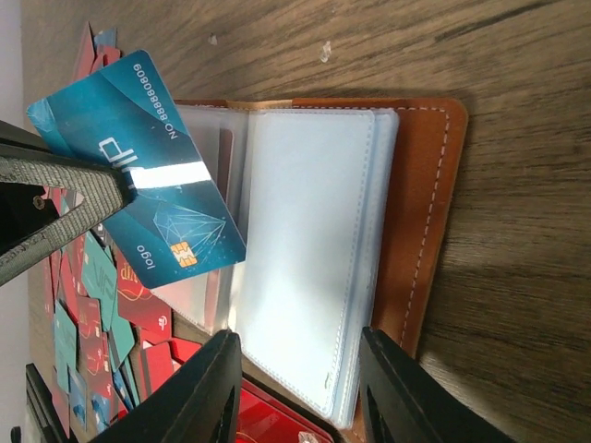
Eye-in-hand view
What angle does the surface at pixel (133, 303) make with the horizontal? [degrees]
1
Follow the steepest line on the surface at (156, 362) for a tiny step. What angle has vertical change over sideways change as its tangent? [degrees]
0
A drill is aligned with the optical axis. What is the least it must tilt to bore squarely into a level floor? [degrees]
46
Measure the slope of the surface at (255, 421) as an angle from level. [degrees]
1
